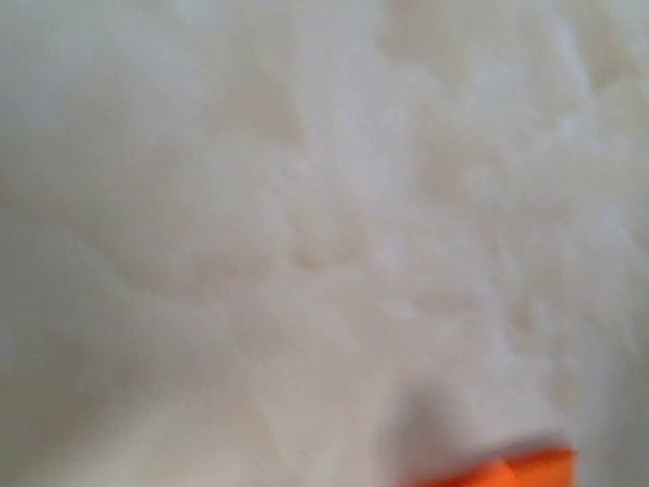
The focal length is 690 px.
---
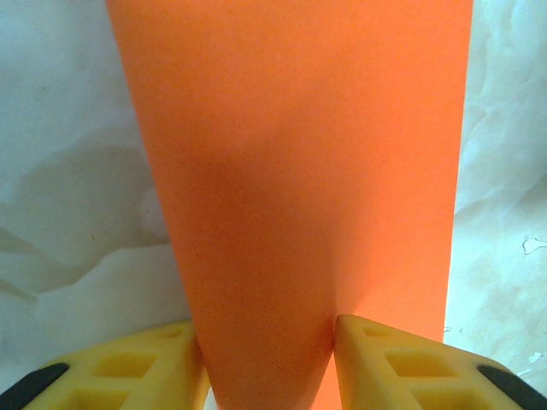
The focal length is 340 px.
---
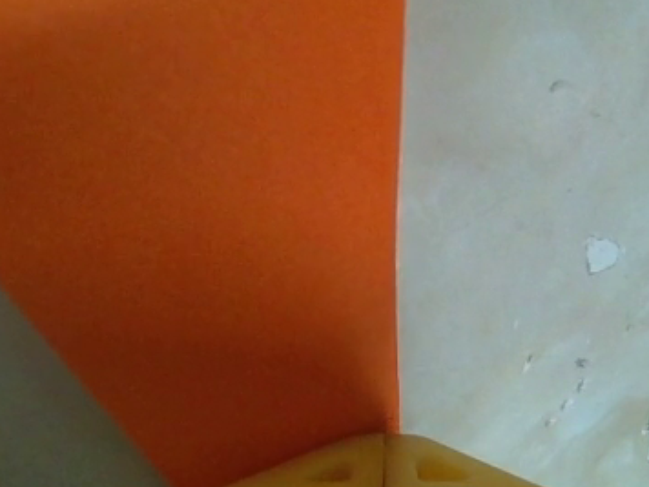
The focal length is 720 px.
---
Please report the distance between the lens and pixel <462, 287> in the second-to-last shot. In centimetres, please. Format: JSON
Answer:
{"answer_cm": 12.5}
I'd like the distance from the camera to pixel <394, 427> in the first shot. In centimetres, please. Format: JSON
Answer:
{"answer_cm": 14.9}
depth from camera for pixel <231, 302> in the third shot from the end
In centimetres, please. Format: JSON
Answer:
{"answer_cm": 12.0}
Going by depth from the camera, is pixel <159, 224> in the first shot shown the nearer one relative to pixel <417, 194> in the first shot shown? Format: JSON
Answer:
{"answer": true}
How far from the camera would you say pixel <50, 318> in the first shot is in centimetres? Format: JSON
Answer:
{"answer_cm": 9.9}
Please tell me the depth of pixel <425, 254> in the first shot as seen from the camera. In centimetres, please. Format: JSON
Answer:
{"answer_cm": 15.6}
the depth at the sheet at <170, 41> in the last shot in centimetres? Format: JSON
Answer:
{"answer_cm": 6.7}
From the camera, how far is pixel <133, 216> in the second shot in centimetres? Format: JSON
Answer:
{"answer_cm": 7.3}
